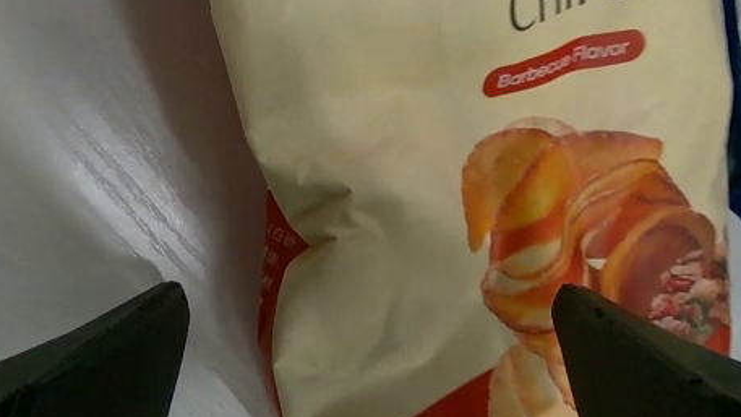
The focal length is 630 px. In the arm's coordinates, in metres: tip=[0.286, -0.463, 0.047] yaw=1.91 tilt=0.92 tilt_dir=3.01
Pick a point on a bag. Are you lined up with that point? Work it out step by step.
Bag: at (469, 21)
Spot straight below the gripper: (375, 305)
Offset right in the image: about 0.015 m
Offset up in the image: about 0.065 m
Image right, in the arm's axes = (cos(yaw), sin(yaw)) = (cos(1.91), sin(1.91)) = (-0.333, 0.943)
Image up, in the arm's axes = (-sin(yaw), cos(yaw)) = (-0.943, -0.333)
Move = offset right * image right + offset up * image up = 0.015 * (-0.333, 0.943) + 0.065 * (-0.943, -0.333) = (-0.066, -0.008) m
Goal = tip + move = (0.286, -0.463) + (-0.066, -0.008) = (0.220, -0.471) m
Length of the move = sqrt((-0.066)^2 + (-0.008)^2) = 0.066 m
Lined up (within 0.02 m)? 0.066 >= 0.02, so no
